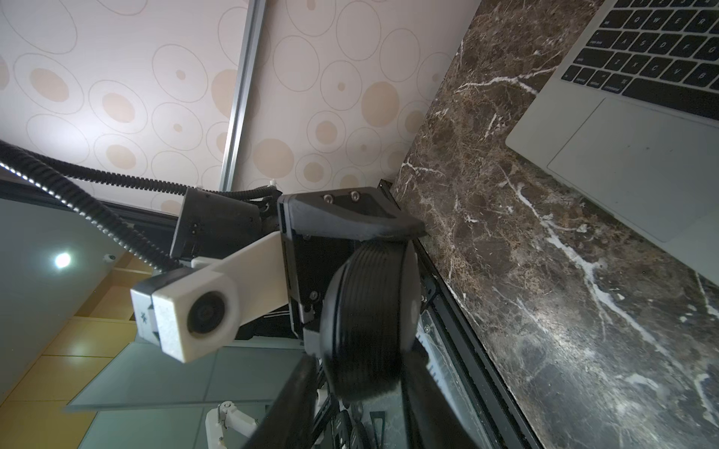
In the camera view, is neither 'the gripper is left of the silver-grey laptop at <618, 128>' nor 'the silver-grey laptop at <618, 128> is right of the gripper' false?
Answer:
yes
If this photo were printed as a transparency, would the keyboard at <648, 57> appear on the left or right when viewed face-up?
Answer:
right
